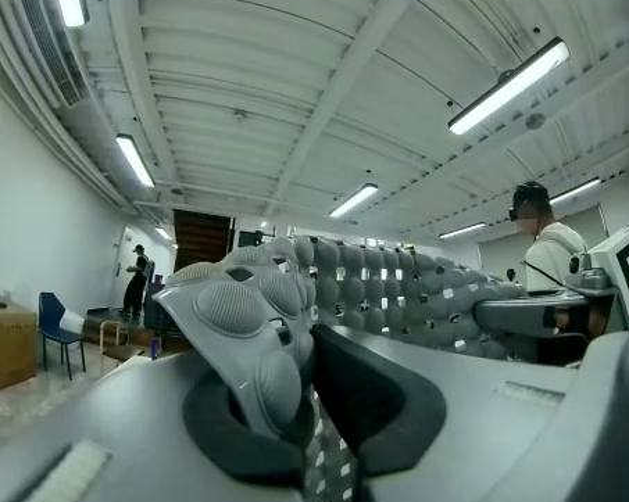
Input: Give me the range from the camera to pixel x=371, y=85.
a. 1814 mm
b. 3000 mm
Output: a
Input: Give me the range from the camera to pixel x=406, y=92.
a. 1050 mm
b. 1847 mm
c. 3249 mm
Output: b
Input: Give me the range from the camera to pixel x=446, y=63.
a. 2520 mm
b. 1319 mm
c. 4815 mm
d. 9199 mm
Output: b
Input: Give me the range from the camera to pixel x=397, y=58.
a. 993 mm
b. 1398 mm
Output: b
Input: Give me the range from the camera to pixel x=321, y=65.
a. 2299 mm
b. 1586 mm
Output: b
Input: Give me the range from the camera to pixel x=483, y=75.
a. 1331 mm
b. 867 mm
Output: a
